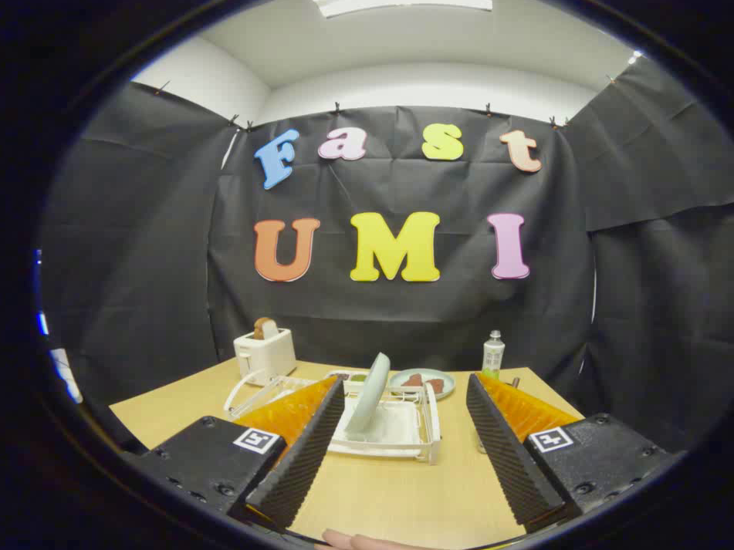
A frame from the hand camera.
The bottle at column 493, row 353 has a depth from the camera of twenty-three inches.
Between point column 408, row 109 and point column 204, row 249, the distance is forty-eight inches.
The distance from the camera to point column 525, row 150 comes out to thirty-three inches.
In camera coordinates, point column 499, row 257 has a depth of thirty-four inches.
